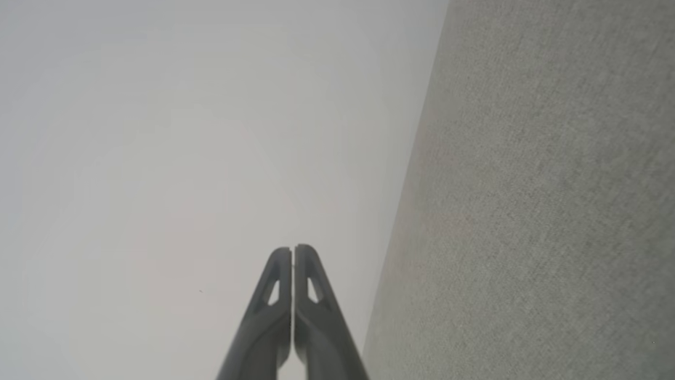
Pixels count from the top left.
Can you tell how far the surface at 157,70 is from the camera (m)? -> 0.429 m
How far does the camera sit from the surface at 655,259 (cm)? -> 14.5 cm
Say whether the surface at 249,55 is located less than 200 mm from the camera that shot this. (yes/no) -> No
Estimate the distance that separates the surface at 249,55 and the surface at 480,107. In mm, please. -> 296 mm
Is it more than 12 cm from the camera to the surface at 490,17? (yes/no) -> Yes
